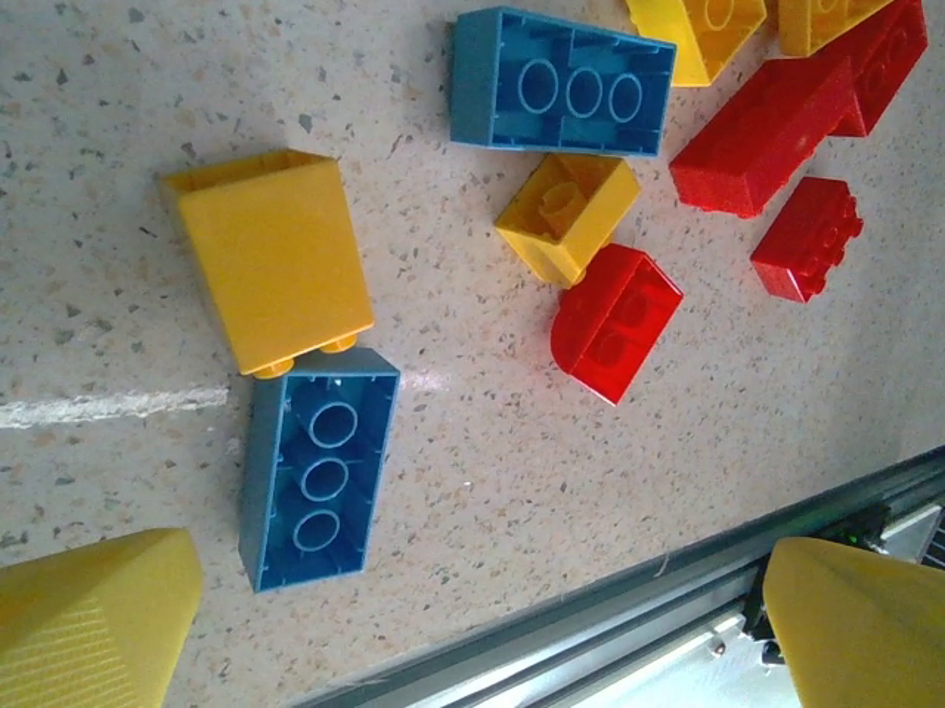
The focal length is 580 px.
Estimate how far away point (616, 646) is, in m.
0.328
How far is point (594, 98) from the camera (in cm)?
15.7
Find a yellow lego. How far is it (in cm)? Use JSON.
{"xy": [267, 221], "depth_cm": 11.2}
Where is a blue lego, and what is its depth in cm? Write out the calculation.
Pixel: (319, 427)
Edge pixels: (247, 461), (378, 478)
Span in the image = √((378 − 247)² + (478 − 461)²) = 132 px
Real span ≈ 3.5 cm
Distance from the camera = focal length × real span / span in the image = 580 × 3.5 / 132 = 15.4 cm
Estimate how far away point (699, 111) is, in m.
0.212
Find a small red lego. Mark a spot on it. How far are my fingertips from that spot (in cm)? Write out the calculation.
Where the fingertips would meet: at (480, 564), depth ≈ 9.3 cm
Small red lego: at (612, 317), depth ≈ 19.5 cm
Forward = object depth − fingertip depth = 19.5 − 9.3 = 10.2 cm
Right of the fingertips ≈ 4.6 cm
Down from the fingertips ≈ -4.6 cm
Straight-line distance = √(forward² + right² + down²) = √(10.2² + 4.6² + (-4.6)²) = 12.1 cm
